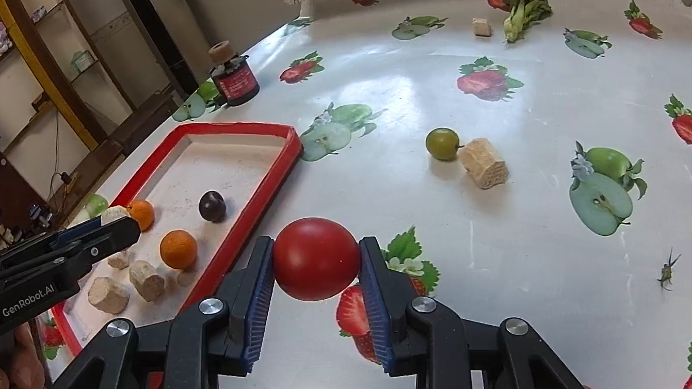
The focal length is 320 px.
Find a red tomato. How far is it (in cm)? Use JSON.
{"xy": [316, 256], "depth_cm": 10.1}
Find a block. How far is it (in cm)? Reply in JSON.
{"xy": [479, 156], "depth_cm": 20.6}
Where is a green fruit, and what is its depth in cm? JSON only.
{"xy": [441, 142], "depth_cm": 23.5}
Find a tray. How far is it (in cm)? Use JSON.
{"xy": [244, 161], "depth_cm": 33.9}
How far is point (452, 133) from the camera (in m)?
0.234
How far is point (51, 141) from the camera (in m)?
1.530
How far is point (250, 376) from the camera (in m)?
0.173
